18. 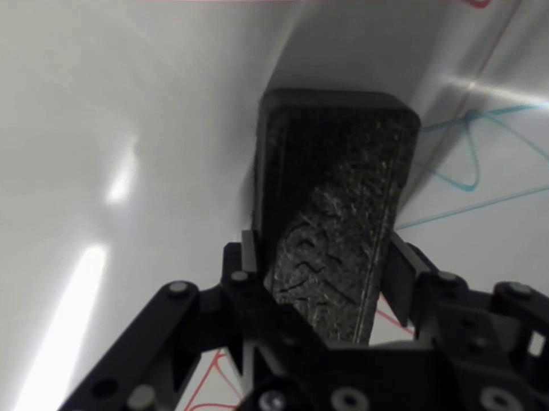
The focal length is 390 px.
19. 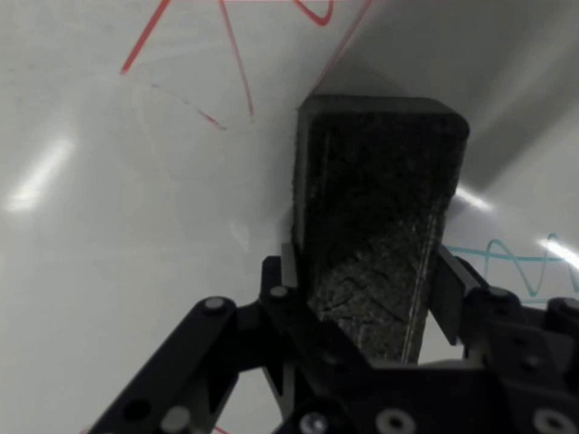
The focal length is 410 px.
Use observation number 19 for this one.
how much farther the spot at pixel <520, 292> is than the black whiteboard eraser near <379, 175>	7 centimeters.
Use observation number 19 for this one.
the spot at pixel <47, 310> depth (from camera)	16 centimeters.
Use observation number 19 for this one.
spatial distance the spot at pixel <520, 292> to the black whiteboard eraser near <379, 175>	12 centimeters.
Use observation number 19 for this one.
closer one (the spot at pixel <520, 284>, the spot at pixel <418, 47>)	The spot at pixel <418, 47>.
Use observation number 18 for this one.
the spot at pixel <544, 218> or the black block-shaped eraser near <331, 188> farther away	The spot at pixel <544, 218>.
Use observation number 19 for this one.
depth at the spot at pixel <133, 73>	13 centimeters.
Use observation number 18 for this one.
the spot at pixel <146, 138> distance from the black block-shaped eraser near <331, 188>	7 centimeters.
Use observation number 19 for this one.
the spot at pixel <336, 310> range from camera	15 centimeters.
